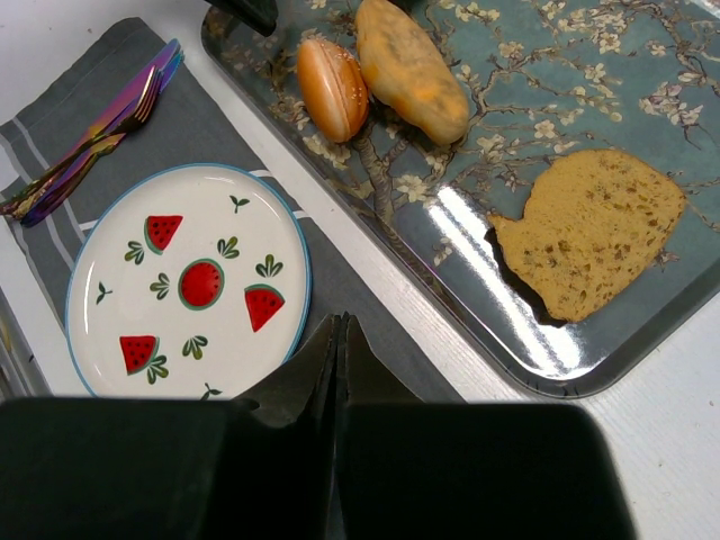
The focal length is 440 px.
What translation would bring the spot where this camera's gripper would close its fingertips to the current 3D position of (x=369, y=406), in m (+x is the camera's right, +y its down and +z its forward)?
(0.007, -0.007, -0.116)

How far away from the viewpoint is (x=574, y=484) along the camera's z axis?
3.0 centimetres

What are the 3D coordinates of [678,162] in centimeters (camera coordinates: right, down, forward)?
(21.5, -7.7, 29.4)

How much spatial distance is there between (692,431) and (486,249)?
165 millimetres

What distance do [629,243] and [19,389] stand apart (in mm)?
477

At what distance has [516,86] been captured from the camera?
330mm

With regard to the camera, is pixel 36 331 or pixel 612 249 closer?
pixel 612 249

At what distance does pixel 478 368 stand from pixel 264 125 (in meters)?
0.262

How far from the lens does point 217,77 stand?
1.309 feet

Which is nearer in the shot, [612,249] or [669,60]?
[612,249]

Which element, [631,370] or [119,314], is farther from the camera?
[119,314]

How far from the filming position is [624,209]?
0.271 meters

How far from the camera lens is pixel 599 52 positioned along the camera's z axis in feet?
1.061

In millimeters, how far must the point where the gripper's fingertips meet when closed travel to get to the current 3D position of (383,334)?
157

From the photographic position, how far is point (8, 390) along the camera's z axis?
369 millimetres

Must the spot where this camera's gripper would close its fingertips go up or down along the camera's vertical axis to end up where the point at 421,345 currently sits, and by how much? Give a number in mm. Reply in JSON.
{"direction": "down", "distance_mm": 31}

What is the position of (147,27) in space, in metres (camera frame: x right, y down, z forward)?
(-0.208, -0.244, 0.426)

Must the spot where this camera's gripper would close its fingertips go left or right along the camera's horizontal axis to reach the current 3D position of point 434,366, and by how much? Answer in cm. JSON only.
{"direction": "right", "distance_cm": 5.7}

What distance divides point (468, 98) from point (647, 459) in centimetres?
27.3

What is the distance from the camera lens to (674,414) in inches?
10.47

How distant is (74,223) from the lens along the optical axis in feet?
1.274

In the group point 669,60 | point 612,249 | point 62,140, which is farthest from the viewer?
point 62,140

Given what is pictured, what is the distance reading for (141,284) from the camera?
0.355 meters

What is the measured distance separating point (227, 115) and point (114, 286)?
0.175 meters

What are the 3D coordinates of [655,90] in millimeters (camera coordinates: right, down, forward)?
(209, -132, 308)

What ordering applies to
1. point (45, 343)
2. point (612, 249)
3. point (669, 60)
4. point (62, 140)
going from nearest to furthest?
point (612, 249) < point (669, 60) < point (45, 343) < point (62, 140)

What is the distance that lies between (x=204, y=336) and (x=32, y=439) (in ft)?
1.042
